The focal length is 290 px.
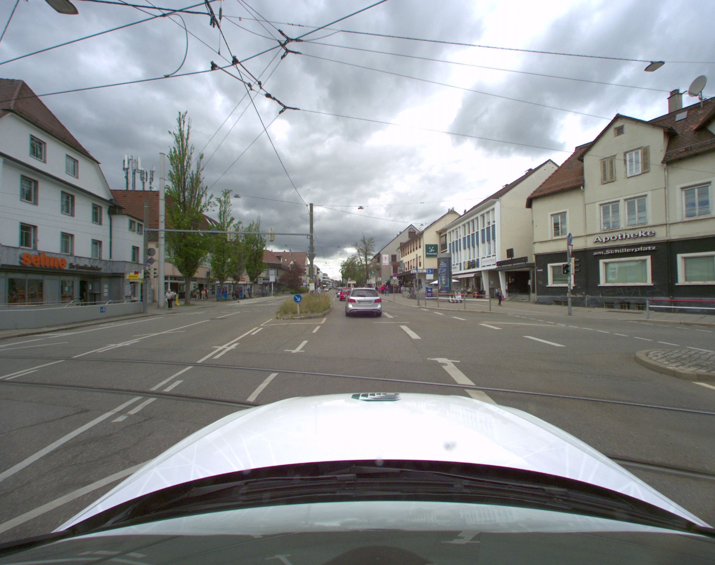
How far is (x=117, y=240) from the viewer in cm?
2767

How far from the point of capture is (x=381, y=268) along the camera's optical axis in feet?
253

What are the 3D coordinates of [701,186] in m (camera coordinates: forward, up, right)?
(16.07, 5.49, 20.10)

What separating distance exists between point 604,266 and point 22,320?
31.7m

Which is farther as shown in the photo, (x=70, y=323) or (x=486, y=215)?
(x=486, y=215)

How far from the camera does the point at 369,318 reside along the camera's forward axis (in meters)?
13.4

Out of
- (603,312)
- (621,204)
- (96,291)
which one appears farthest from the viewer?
(96,291)

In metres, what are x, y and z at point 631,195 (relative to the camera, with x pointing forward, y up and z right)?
(17.97, 5.51, 17.68)

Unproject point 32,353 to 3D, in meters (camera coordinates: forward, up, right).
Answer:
(7.54, -1.71, -7.87)

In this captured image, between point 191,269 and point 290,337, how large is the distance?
25782 mm

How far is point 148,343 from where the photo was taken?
833 centimetres

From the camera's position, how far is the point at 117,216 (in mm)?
27684

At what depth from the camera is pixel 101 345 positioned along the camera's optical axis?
8.41 m

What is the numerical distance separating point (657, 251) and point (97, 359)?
2625cm

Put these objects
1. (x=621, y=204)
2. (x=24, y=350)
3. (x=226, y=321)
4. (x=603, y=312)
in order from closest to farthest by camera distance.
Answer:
(x=24, y=350), (x=226, y=321), (x=603, y=312), (x=621, y=204)

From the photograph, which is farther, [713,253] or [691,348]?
[713,253]

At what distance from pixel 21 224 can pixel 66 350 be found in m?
18.6

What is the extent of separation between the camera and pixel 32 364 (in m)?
6.39

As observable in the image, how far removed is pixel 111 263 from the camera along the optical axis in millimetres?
27443

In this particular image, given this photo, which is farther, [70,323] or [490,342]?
[70,323]

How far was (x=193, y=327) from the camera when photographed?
11.6 meters

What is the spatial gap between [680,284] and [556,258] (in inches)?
277

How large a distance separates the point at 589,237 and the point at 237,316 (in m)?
23.5
